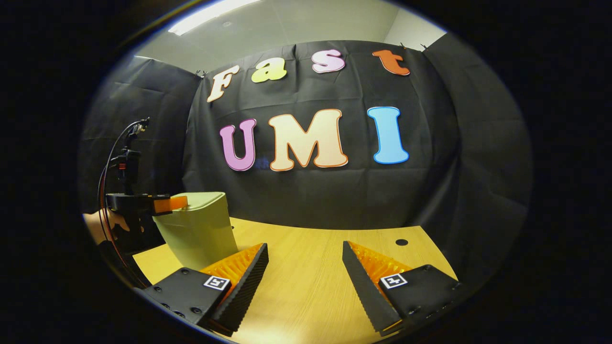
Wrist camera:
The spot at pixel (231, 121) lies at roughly 78.2 centimetres from the camera.
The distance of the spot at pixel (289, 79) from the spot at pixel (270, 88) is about 12.2 centimetres.
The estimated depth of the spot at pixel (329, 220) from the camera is 70.5 centimetres.
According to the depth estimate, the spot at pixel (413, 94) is 53.7 centimetres from the camera.
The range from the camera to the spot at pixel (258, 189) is 77.5 centimetres.
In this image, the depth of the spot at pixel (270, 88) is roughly 71.7 centimetres.
